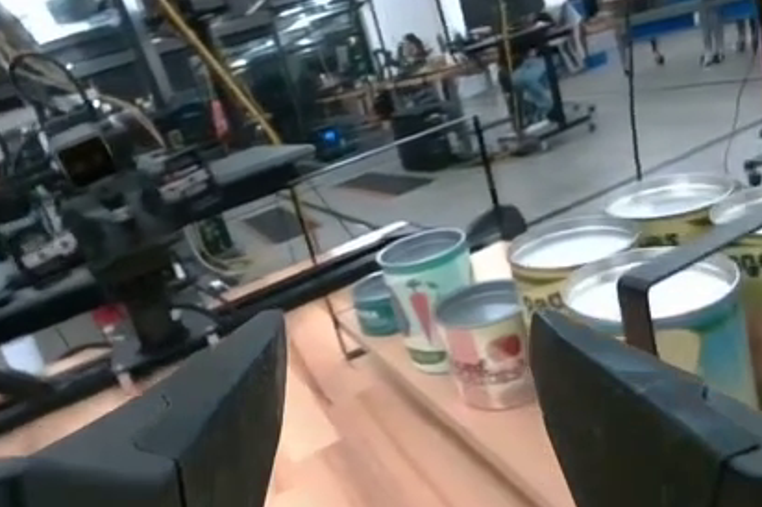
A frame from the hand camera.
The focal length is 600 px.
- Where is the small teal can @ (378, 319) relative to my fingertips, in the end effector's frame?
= right: 0.3 centimetres, down: 19.2 centimetres, forward: 35.0 centimetres
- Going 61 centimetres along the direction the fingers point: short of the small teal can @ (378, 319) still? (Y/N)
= N
